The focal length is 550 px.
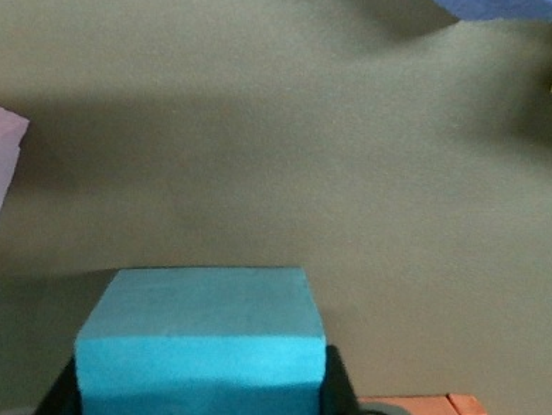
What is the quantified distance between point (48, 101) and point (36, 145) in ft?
0.048

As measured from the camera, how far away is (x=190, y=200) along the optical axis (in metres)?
0.175

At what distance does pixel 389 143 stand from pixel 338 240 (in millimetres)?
35

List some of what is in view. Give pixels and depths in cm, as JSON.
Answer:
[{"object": "light blue block", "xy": [198, 387], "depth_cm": 13.3}]

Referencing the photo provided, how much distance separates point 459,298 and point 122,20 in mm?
141

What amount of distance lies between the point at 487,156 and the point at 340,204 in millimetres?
48

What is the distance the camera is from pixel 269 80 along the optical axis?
16.3 centimetres

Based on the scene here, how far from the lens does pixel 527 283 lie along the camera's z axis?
0.190m

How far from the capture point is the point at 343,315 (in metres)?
0.191

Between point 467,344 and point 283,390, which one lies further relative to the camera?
point 467,344

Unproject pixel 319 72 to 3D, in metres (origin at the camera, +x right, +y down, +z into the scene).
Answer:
(0.013, -0.040, 0.163)

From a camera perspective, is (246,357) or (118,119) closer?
(246,357)

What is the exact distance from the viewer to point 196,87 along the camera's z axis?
16.3 centimetres

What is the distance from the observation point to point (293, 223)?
0.179 metres

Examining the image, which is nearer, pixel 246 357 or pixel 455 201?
pixel 246 357

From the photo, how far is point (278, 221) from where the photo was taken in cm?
17.9

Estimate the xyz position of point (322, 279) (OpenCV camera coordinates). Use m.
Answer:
(0.015, 0.024, 0.186)

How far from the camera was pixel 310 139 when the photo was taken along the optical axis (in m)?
0.170
